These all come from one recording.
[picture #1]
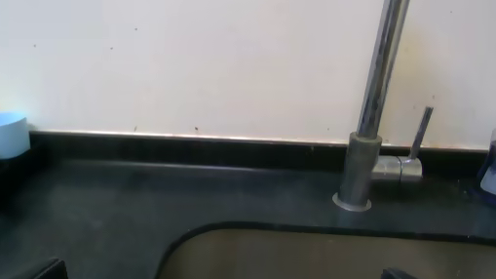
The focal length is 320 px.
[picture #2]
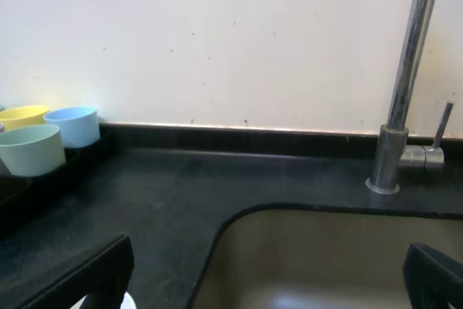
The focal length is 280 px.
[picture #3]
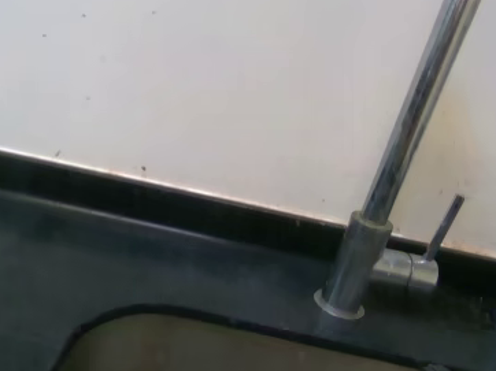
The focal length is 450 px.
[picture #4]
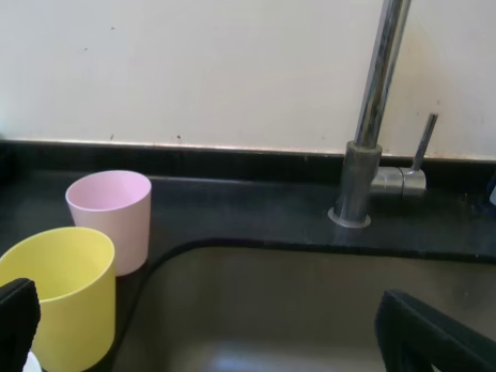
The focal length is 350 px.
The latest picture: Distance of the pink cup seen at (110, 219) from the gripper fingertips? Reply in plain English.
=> Around 21.3 cm, I'd say.
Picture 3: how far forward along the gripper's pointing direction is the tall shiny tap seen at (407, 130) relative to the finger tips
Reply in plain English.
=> That'd be 28.1 cm.
